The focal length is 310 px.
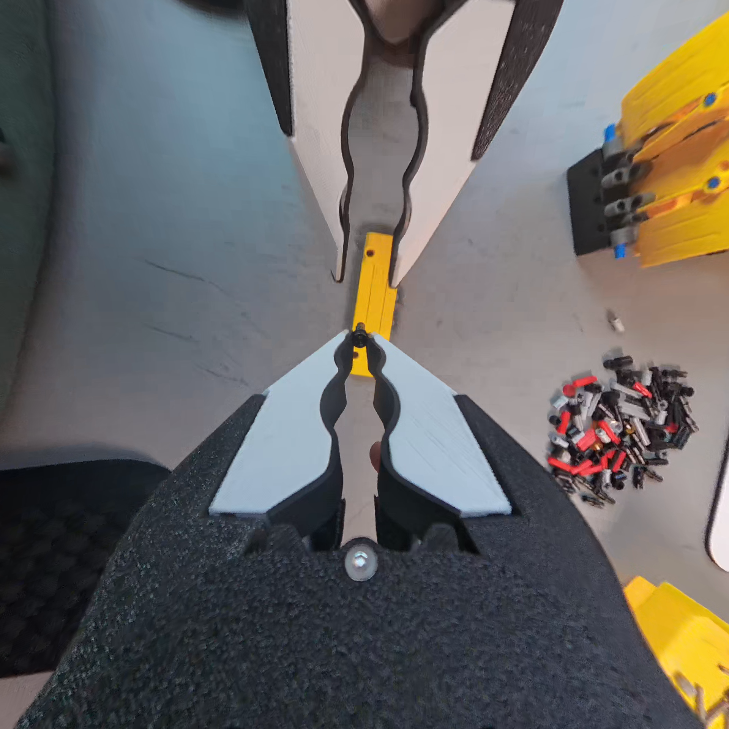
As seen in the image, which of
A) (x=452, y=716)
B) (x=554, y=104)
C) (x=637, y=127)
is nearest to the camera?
(x=452, y=716)

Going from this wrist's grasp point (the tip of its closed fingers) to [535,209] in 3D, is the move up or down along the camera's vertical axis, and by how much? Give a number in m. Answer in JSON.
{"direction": "up", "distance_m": 0.088}

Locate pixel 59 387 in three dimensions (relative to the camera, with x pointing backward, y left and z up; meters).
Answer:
(-0.188, 0.188, -0.014)

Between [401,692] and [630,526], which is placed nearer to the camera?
[401,692]

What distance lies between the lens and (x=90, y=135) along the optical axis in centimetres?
17.5

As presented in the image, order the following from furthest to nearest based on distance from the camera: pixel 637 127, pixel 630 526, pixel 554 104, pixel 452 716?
pixel 630 526, pixel 554 104, pixel 637 127, pixel 452 716

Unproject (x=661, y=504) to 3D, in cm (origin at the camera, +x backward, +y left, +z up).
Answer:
(-23.4, -22.7, -10.7)

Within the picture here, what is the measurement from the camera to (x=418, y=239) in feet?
0.455

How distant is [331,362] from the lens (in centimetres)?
11.0

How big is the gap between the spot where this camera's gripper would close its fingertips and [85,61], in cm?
22.0

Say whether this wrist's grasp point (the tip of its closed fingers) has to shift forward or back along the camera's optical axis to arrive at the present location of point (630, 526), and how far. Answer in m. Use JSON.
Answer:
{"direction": "forward", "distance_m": 0.081}

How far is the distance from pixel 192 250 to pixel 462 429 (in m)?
0.189

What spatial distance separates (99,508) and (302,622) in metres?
0.204

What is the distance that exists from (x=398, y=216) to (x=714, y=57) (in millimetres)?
142

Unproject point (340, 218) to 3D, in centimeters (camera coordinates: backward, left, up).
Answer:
(-13.3, 1.0, 6.3)

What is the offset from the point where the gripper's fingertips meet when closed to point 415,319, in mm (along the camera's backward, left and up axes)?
(-50, -34, 15)

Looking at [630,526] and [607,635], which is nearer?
[607,635]

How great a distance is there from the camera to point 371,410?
207 millimetres

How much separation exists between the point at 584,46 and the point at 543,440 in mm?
257

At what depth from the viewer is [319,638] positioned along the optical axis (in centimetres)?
4.3

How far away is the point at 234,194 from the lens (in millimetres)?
185

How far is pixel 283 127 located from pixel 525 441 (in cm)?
22.9

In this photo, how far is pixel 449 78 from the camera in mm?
102

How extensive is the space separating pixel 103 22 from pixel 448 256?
0.767 ft

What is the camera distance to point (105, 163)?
0.177 metres

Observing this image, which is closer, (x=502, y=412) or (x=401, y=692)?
(x=401, y=692)

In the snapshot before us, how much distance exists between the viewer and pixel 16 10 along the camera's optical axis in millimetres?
139
